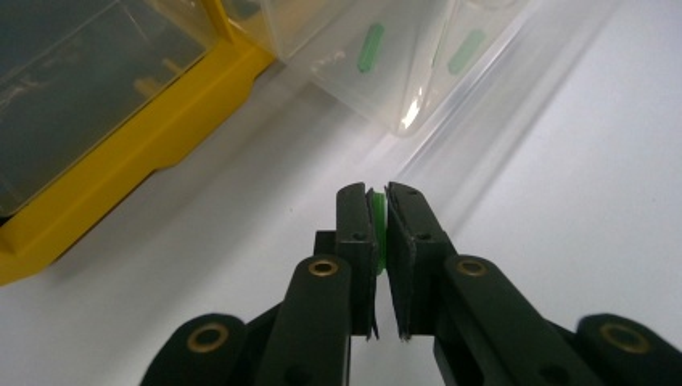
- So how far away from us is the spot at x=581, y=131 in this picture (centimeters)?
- Looks like 16.1 cm.
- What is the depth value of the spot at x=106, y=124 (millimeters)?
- It's roughly 141 mm from the lens.
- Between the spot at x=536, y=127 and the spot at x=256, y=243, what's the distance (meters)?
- That's roughly 0.138 m.
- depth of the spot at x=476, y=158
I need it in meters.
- About 0.158 m from the camera.
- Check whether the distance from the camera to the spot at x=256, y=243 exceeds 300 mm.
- no
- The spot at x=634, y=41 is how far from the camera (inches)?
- It's 7.1 in away.
